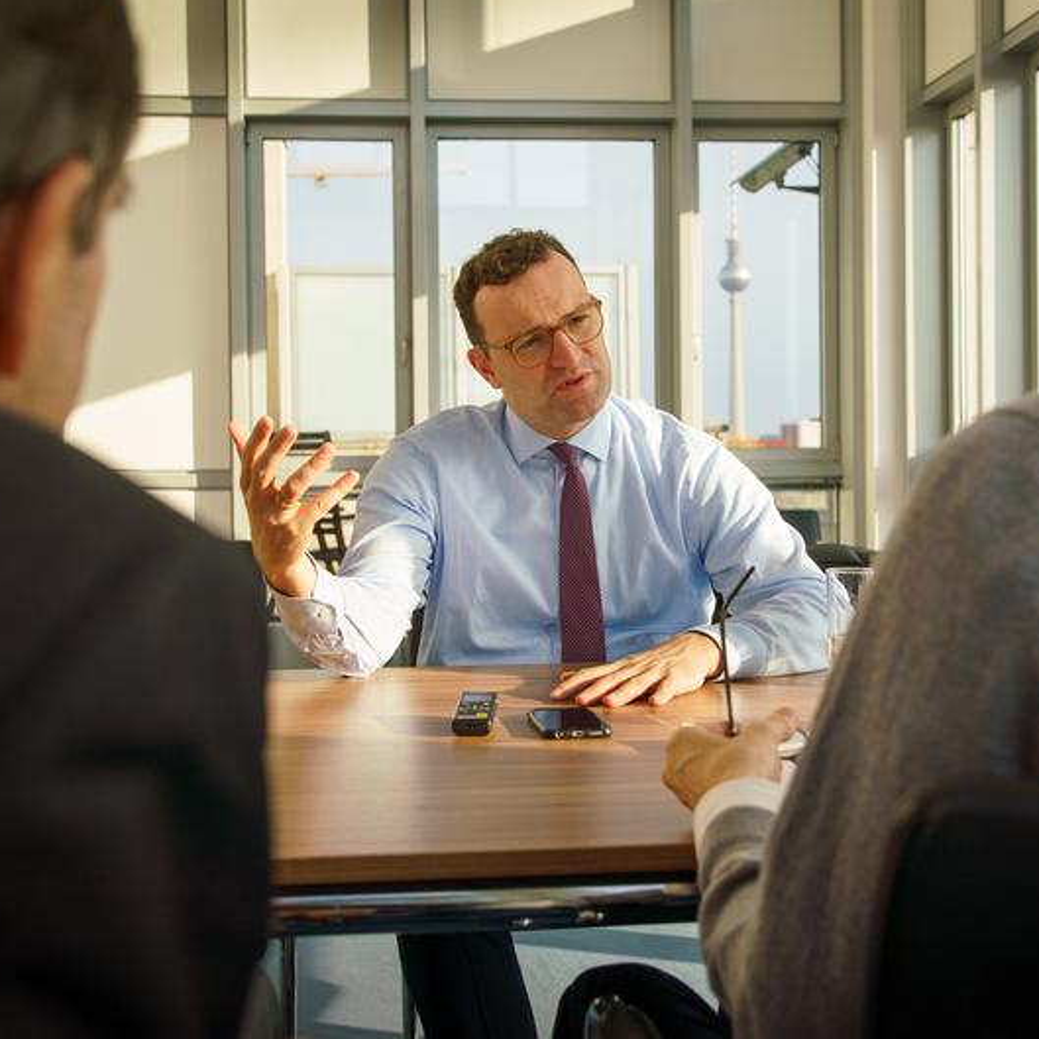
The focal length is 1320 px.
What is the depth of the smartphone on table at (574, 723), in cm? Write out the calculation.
Endpoints: (528, 723), (607, 721)
Physical span ≈ 9.4 cm
Apparent span = sqrt((607 - 528)^2 + (723 - 721)^2) = 79 px
Depth = focal length * physical span / apparent span = 1320 * 9.4 / 79 = 157.1 cm
